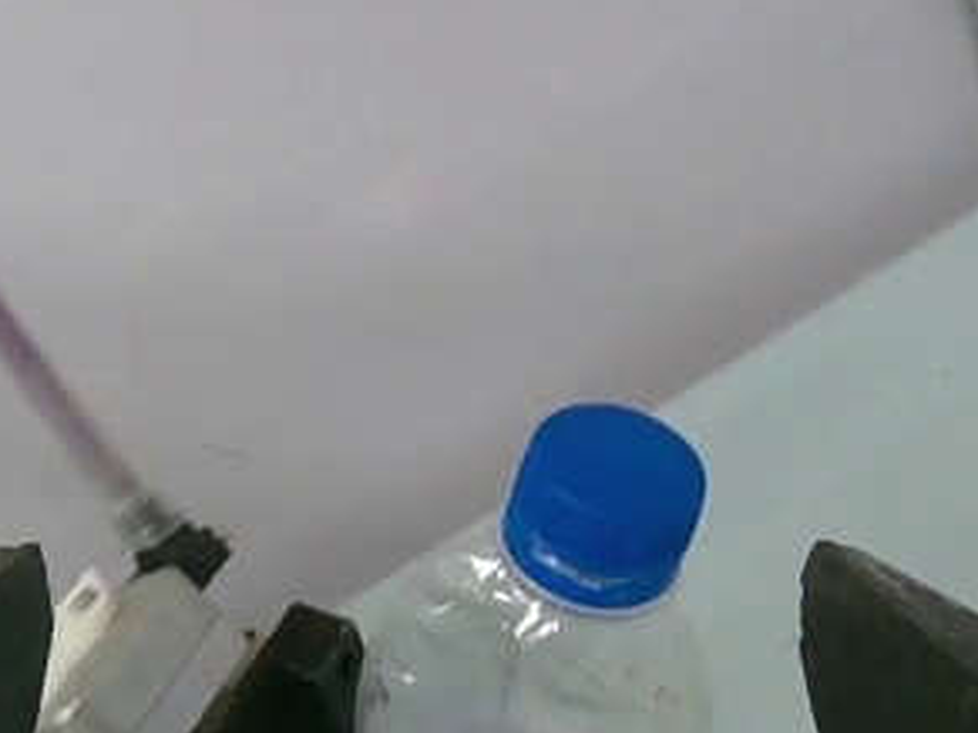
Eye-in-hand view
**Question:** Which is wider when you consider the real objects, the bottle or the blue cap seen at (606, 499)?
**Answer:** The bottle.

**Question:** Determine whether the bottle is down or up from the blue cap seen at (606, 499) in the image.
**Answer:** Down.

